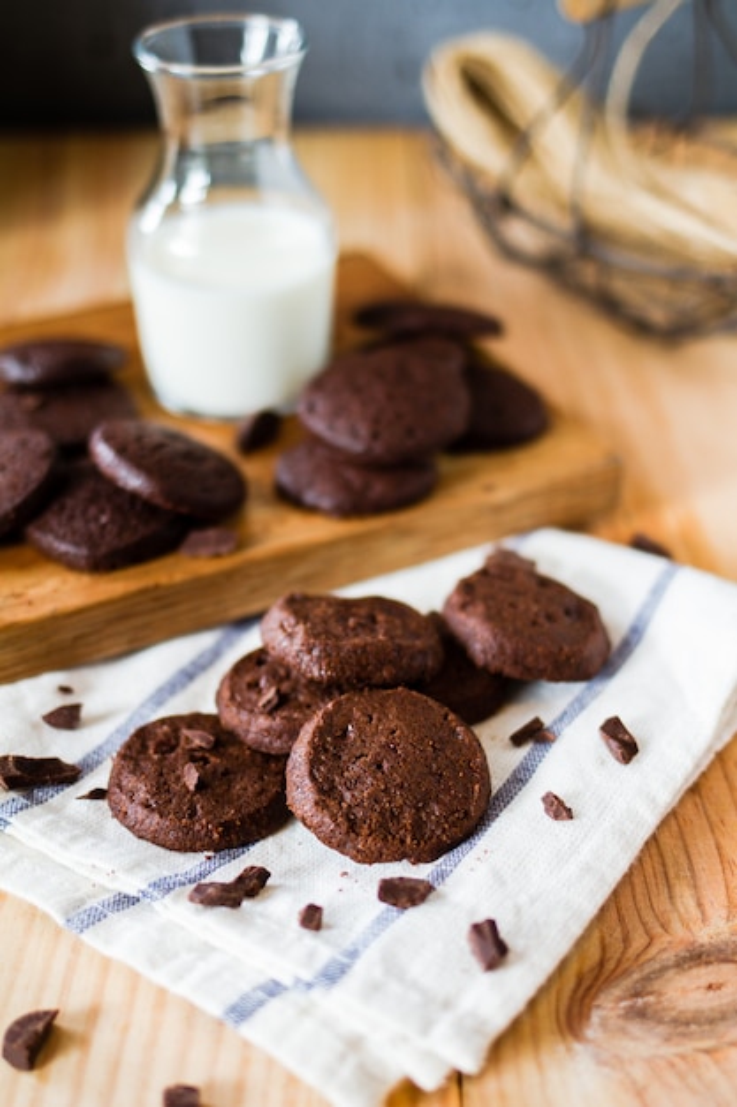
Tell me the width of the round cookie at (x=387, y=777) in the real world. 6 centimeters
Actual length of the chocolate chunk at (x=230, y=888), please. 2 centimeters
I'm curious how wide the glass milk jug is. 7 centimeters
What is the distance between the glass jug rim at (x=218, y=23) and the glass milk jug at (x=230, y=223), measured point to point? 7 centimeters
Between the two, the glass milk jug and the glass jug rim, which is the larger? the glass milk jug
